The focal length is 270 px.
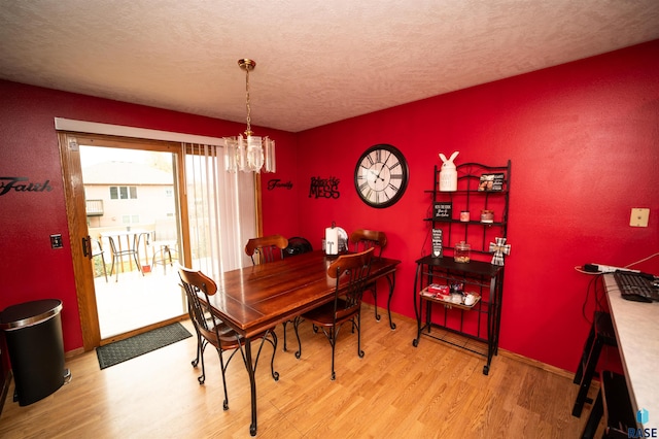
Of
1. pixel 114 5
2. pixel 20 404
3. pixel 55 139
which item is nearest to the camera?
pixel 114 5

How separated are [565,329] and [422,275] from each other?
113 centimetres

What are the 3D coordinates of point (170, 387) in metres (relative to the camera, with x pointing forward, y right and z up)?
(2.06, -1.23, -1.30)

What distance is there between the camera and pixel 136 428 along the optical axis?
171 centimetres

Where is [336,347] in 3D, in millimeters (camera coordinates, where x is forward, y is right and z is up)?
(2564, 64, -1231)

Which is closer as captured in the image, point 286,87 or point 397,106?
point 286,87

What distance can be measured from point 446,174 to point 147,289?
455cm

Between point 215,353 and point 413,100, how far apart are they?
3124 mm

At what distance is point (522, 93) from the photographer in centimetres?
213

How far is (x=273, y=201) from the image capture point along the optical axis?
385cm

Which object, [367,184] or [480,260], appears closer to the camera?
[480,260]

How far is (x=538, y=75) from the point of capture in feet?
6.74

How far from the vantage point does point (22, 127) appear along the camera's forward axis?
213 cm

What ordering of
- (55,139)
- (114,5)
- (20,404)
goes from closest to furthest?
(114,5) → (20,404) → (55,139)

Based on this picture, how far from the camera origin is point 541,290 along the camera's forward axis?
218 cm

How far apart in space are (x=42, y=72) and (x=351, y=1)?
228 cm

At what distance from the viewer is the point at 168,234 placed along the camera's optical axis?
5453 millimetres

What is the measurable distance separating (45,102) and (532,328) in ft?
14.6

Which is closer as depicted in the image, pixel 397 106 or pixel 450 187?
pixel 450 187

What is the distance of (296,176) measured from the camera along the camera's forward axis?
4.13m

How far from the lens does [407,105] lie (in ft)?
9.21

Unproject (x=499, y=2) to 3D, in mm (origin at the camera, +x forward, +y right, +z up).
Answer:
(1304, 832, 1058)

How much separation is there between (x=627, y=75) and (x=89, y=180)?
8.07 meters
